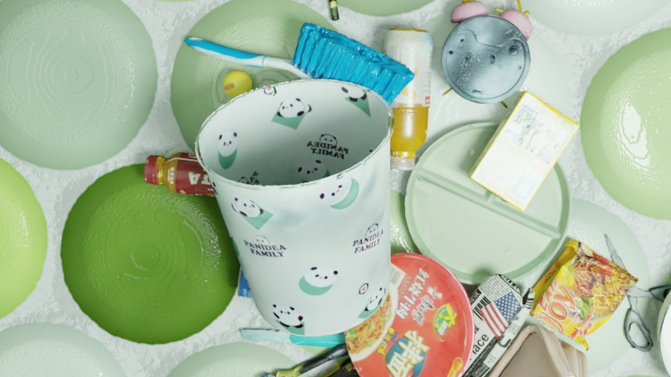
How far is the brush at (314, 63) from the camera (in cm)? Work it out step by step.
Opposite edges: (186, 37), (400, 93)
Real size across the view: about 29.2 cm
Apparent size = sqrt((400 - 186)^2 + (93 - 37)^2) = 221 px
Focal length: about 760 px
Depth = focal length * real size / apparent size = 760 * 29.2 / 221 = 100.4 cm
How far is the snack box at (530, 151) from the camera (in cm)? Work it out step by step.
Opposite edges: (553, 107), (495, 195)
Real size across the view: about 14.1 cm
Apparent size = sqrt((553 - 495)^2 + (195 - 107)^2) = 105 px
Depth = focal length * real size / apparent size = 760 * 14.1 / 105 = 102.1 cm
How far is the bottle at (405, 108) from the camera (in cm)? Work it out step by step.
Opposite edges: (407, 28), (407, 170)
Real size across the view: about 19.1 cm
Apparent size = 170 - 28 = 142 px
Depth = focal length * real size / apparent size = 760 * 19.1 / 142 = 102.2 cm
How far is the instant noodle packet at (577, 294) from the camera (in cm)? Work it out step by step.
Opposite edges: (605, 257), (551, 330)
Real size across the view: about 12.5 cm
Apparent size = sqrt((605 - 551)^2 + (330 - 257)^2) = 91 px
Depth = focal length * real size / apparent size = 760 * 12.5 / 91 = 104.4 cm
